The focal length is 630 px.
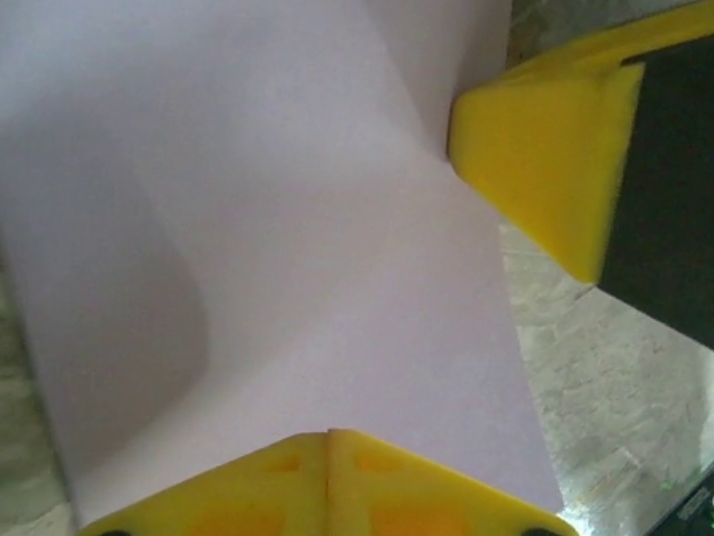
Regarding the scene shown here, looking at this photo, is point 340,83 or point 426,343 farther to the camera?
point 426,343

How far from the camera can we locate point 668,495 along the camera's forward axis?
0.39 m

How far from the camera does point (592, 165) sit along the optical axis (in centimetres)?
9.5

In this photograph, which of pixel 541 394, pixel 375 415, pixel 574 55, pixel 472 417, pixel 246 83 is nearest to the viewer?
pixel 246 83

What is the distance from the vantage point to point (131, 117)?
76 mm

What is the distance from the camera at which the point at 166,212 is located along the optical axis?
0.09 metres

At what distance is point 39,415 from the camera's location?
0.273 feet

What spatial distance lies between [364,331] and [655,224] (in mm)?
56

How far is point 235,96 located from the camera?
8.6 centimetres

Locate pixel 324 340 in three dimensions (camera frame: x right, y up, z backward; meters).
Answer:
(-0.006, -0.014, -0.119)

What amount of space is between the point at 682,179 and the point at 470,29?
0.154 ft

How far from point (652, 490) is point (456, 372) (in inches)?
10.11

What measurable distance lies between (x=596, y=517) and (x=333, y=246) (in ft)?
0.80

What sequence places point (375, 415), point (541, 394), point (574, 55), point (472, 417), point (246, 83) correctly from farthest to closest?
1. point (541, 394)
2. point (472, 417)
3. point (375, 415)
4. point (574, 55)
5. point (246, 83)

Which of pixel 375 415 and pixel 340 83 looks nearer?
pixel 340 83

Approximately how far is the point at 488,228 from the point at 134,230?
8.5cm

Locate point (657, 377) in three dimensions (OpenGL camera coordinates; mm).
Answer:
(129, -47, -280)

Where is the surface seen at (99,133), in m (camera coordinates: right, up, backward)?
(-0.032, 0.017, -0.074)

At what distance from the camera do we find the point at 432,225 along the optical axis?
129mm

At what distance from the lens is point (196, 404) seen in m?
0.10

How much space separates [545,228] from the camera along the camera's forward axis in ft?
0.35

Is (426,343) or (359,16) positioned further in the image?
(426,343)
